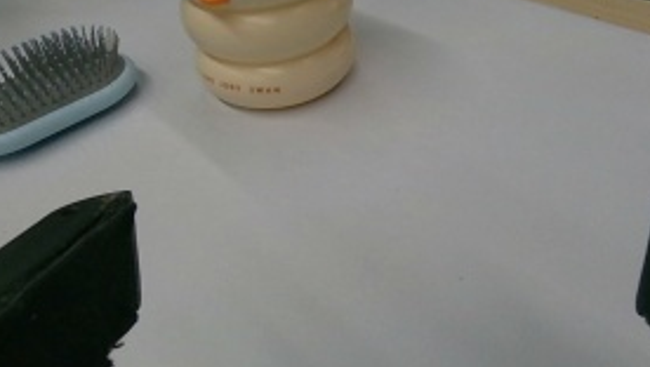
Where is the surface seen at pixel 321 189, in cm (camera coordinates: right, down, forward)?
(-0.2, 0.3, 26.2)

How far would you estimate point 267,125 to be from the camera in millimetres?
305

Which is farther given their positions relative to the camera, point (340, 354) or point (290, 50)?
point (290, 50)

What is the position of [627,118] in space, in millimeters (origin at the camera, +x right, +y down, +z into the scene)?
(167, -36, 277)

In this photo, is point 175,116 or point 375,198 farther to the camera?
point 175,116

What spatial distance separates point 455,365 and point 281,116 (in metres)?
0.18

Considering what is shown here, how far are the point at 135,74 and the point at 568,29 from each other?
0.975 feet

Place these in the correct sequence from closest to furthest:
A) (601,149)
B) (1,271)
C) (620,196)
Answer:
(1,271), (620,196), (601,149)

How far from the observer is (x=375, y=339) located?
201 mm

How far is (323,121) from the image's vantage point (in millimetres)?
302

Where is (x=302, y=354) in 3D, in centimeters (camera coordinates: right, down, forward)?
(-0.9, 6.6, 20.0)

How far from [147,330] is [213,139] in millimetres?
122

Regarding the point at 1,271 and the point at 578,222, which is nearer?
the point at 1,271

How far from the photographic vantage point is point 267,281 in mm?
226

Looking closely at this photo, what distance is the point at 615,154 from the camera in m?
0.26

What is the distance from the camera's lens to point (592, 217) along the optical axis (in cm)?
23.0

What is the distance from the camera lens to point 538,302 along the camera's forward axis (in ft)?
0.67

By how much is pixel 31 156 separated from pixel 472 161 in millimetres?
256

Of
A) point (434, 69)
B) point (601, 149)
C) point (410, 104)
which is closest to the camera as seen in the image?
point (601, 149)

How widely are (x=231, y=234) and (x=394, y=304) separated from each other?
86mm

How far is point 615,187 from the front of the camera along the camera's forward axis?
24.2cm

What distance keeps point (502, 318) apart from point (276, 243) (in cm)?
10.4

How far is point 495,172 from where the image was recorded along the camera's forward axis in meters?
0.26
